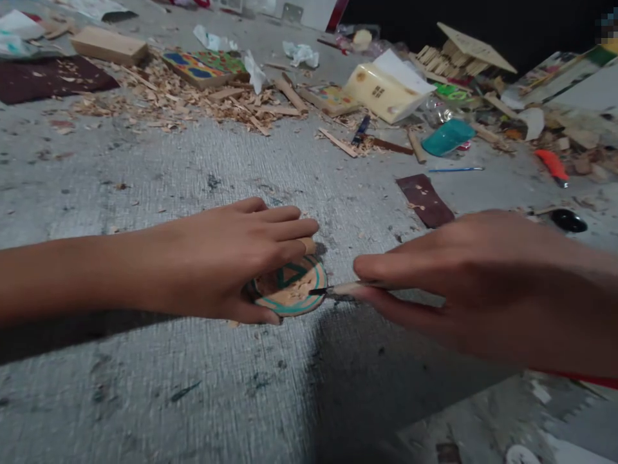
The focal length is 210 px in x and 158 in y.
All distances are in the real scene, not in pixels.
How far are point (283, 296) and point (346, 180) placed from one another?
8.86 inches

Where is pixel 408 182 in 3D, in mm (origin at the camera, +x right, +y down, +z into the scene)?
(156, -106, 344)

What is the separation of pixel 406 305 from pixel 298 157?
269mm

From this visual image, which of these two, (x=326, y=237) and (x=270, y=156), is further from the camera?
(x=270, y=156)

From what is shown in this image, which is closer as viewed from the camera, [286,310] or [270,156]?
[286,310]

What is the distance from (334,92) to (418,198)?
301mm

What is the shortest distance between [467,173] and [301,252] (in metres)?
0.45

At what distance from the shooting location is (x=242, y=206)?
163mm

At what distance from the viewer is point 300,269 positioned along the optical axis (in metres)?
0.20

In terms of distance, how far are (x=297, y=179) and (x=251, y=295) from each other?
0.19 metres

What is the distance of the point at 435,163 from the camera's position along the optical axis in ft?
1.35

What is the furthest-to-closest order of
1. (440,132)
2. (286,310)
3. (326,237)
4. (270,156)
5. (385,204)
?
1. (440,132)
2. (385,204)
3. (270,156)
4. (326,237)
5. (286,310)

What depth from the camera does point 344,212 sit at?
10.69 inches

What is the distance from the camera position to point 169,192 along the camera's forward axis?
0.665 feet

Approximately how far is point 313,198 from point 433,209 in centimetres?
18.6

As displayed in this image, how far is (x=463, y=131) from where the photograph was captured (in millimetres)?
382

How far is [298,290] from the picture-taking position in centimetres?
18.9

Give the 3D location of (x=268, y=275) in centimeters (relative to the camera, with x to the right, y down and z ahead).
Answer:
(-3.7, 5.2, 18.5)

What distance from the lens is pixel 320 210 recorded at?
0.26 meters

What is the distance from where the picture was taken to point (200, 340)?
15.7 centimetres

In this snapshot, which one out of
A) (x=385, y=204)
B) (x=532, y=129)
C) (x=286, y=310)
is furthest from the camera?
(x=532, y=129)

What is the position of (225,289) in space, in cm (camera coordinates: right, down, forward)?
(-5.1, 4.7, 12.3)

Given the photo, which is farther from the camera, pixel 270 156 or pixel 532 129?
pixel 532 129
